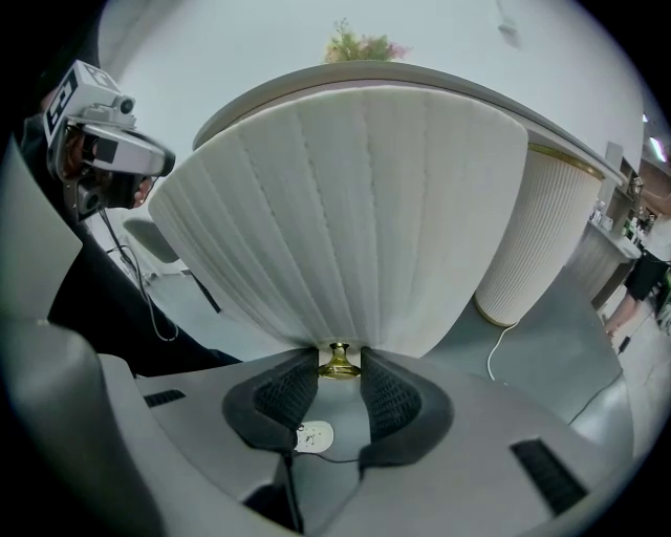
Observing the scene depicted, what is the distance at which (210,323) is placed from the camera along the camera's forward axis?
36.87 inches

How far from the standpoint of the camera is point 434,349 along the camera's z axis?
0.600m

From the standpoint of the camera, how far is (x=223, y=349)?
2.625ft

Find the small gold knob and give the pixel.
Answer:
[340, 363]

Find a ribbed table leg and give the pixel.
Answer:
(528,230)

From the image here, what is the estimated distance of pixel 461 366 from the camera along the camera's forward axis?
1.646 feet

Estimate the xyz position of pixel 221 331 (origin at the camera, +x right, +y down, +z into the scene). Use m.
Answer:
(-0.806, 0.438, 0.890)

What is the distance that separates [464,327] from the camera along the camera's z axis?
0.619 m

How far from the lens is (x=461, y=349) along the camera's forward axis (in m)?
0.553

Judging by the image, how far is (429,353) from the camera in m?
0.594

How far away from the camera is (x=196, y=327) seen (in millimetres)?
910
